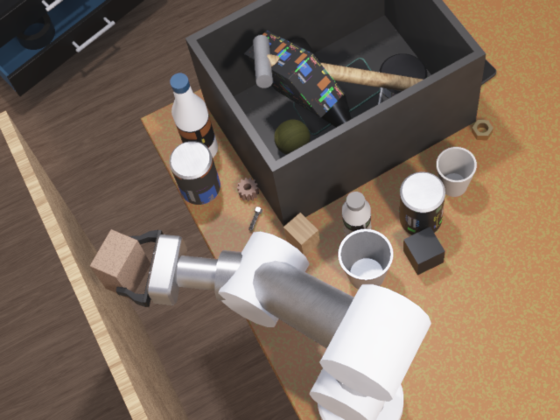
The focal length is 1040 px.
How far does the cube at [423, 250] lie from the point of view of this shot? About 1.74 m.
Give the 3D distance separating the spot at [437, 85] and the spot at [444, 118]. About 0.13 m.
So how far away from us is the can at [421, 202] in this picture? About 1.71 m.
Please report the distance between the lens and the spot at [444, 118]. About 1.81 m.
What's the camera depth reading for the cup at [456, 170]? About 1.83 m.
